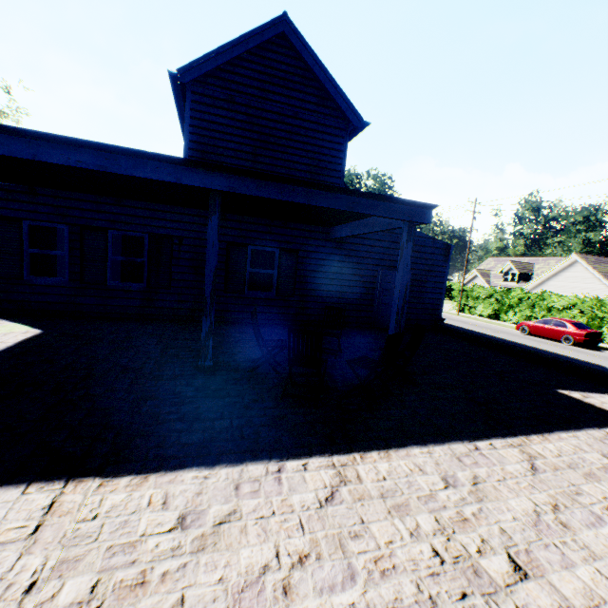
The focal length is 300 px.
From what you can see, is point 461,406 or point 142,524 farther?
point 461,406

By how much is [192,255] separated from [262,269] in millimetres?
2319

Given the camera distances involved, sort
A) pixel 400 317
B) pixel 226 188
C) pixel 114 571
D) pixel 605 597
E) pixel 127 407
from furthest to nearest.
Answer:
pixel 400 317, pixel 226 188, pixel 127 407, pixel 605 597, pixel 114 571

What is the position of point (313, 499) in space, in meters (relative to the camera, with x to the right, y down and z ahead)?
(0.09, 1.73, 2.69)

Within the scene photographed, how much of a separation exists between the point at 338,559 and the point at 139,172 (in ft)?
16.9

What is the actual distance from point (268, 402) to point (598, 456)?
4.34 metres

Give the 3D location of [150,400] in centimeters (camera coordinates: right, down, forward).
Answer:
(-212, 133, 421)

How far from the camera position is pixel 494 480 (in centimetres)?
319

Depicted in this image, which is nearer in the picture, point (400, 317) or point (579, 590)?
point (579, 590)

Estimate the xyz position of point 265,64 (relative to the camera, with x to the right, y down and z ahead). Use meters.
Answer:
(-1.19, -7.41, 9.39)

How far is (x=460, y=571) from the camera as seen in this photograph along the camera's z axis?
2145 mm

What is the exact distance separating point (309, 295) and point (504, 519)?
28.3 feet

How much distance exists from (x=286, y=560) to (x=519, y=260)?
5242cm

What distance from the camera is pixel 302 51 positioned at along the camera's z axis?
916 cm

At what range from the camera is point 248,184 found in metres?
4.95

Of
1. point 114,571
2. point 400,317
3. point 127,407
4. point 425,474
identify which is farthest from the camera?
point 400,317

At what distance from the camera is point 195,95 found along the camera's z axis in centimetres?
896

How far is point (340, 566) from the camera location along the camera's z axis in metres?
2.10

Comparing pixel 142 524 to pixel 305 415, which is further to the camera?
pixel 305 415

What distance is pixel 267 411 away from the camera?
13.8 feet

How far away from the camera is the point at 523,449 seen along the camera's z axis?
12.6 feet

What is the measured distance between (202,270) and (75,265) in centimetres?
345

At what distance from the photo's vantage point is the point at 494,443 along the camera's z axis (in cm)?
394
